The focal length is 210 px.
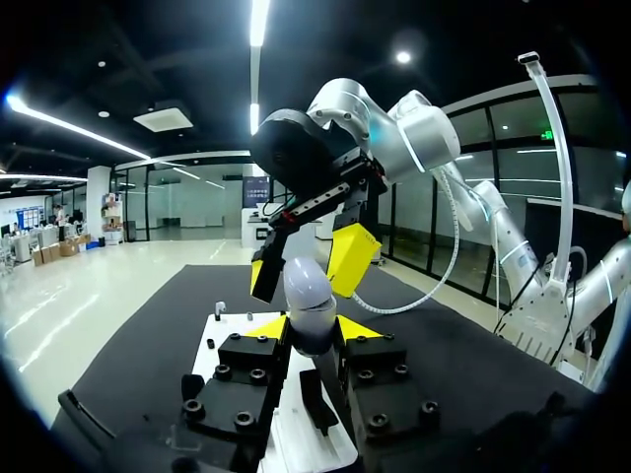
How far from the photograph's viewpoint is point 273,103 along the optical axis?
2748 millimetres

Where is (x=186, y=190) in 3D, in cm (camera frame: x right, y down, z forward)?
(-320.3, -120.1, 421.9)

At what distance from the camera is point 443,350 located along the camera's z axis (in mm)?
244

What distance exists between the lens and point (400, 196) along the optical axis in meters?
3.201

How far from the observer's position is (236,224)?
459.6cm

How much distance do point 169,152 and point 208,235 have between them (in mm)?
2385

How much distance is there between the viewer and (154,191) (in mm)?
3964

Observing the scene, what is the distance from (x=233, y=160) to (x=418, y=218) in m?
4.213

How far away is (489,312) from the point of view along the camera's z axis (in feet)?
4.264

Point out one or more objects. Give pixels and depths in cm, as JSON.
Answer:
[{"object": "case", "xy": [312, 301], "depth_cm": 9.5}]

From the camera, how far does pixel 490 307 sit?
137.6 centimetres

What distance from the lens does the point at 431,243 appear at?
8.368 ft

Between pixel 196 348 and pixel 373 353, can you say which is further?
pixel 196 348

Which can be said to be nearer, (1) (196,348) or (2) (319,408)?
(2) (319,408)

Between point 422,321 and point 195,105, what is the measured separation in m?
3.744

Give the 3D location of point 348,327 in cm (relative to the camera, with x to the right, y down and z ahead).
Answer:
(1.5, 4.4, 9.7)

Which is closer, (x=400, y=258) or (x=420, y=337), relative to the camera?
(x=420, y=337)

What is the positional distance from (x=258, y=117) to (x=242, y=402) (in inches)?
154.95
